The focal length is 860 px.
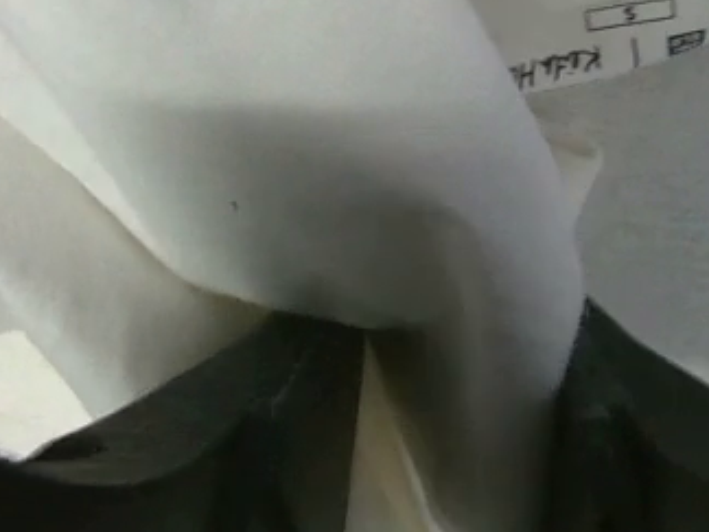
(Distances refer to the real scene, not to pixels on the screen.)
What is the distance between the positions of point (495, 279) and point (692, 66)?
54 millimetres

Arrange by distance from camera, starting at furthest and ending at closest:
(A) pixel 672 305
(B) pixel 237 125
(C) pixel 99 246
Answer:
(A) pixel 672 305
(C) pixel 99 246
(B) pixel 237 125

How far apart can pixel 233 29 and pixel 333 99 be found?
12 mm

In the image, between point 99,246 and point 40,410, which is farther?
point 40,410

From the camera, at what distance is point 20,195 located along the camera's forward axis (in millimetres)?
123

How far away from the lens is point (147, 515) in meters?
0.051

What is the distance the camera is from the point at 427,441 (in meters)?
0.123

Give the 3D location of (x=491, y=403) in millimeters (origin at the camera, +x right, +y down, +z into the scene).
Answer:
(18, 18, 112)

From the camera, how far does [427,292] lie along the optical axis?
4.11 inches

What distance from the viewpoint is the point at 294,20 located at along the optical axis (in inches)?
3.32

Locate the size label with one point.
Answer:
(622, 42)

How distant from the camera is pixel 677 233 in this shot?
14.2cm

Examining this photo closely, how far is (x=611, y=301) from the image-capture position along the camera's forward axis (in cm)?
15.2

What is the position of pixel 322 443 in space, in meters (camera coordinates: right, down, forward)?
(-0.004, 0.022, 0.111)

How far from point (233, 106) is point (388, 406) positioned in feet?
0.185

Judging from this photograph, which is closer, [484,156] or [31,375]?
[484,156]

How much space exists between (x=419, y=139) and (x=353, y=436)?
0.202ft

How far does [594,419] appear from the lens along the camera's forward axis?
0.084m
